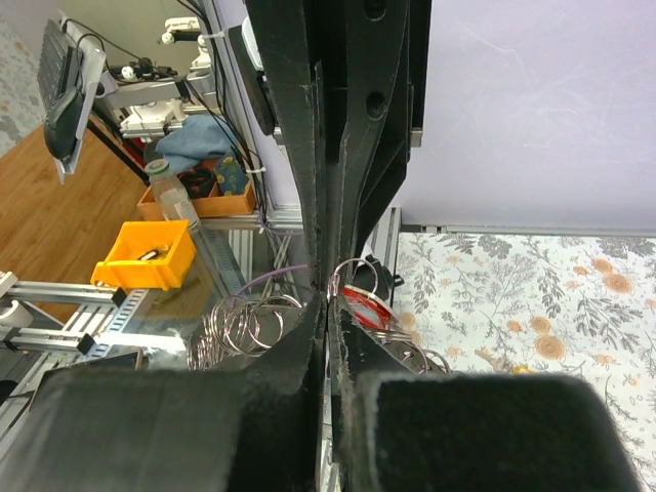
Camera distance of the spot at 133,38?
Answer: 219.6 cm
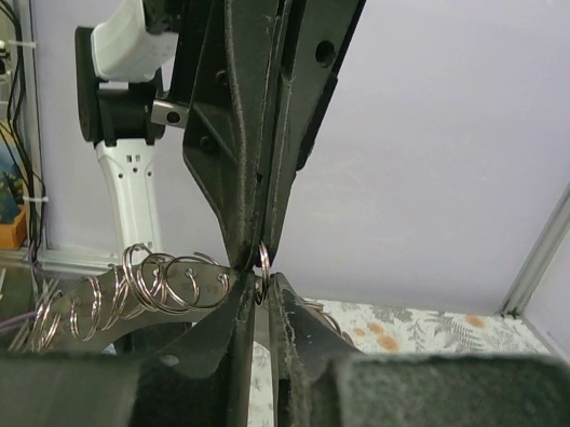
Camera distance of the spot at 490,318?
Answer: 89.7 cm
